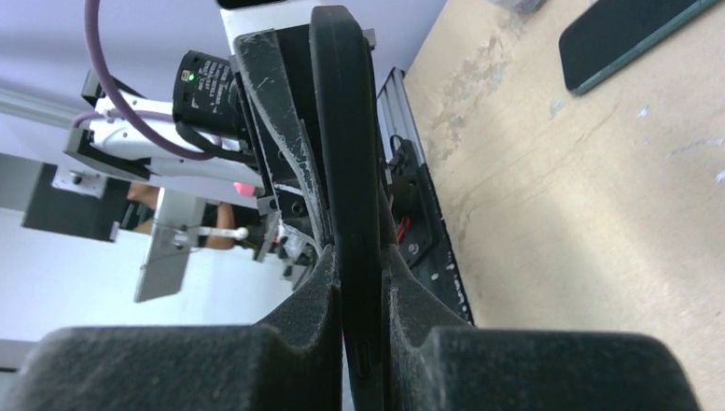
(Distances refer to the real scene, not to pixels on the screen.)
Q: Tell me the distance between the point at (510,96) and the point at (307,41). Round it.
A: roughly 0.28 m
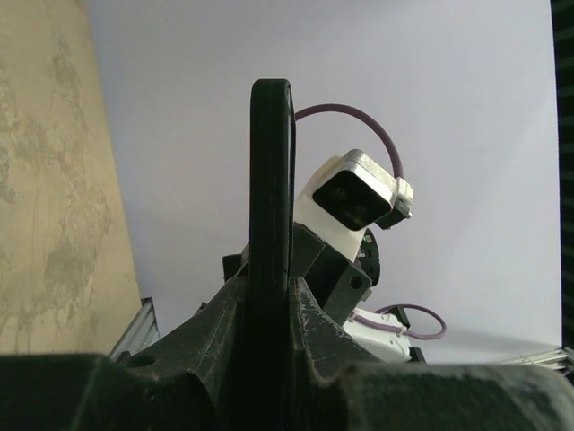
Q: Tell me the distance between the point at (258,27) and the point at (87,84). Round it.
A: roughly 0.33 m
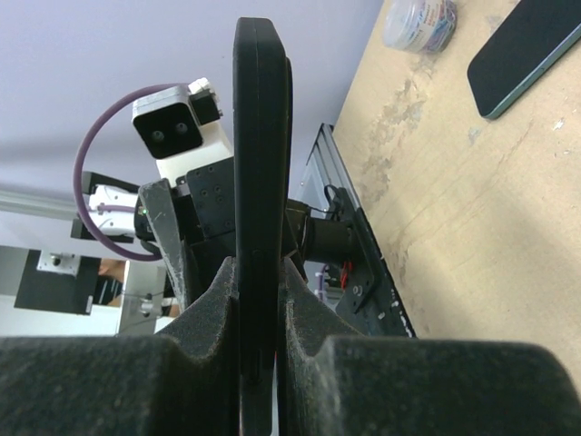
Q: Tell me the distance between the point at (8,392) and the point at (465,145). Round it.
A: roughly 0.40 m
